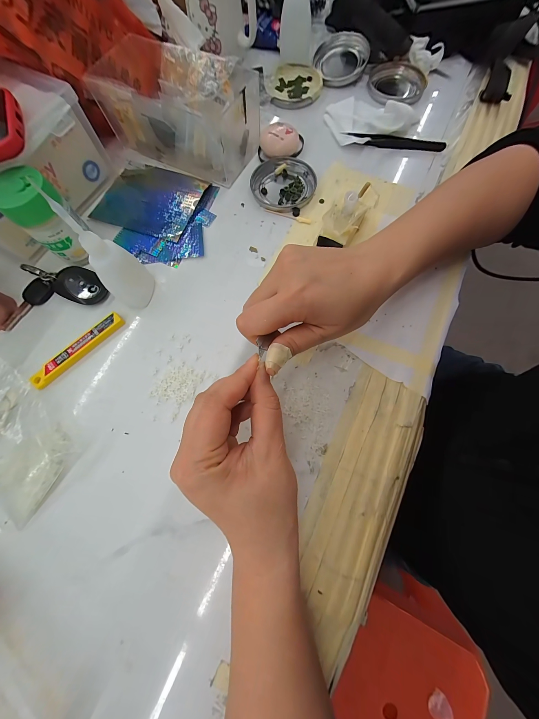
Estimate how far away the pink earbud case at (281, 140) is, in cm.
31.4
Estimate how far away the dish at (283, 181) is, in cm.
30.6
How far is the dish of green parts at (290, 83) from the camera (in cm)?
35.5
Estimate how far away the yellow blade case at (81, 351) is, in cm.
25.1
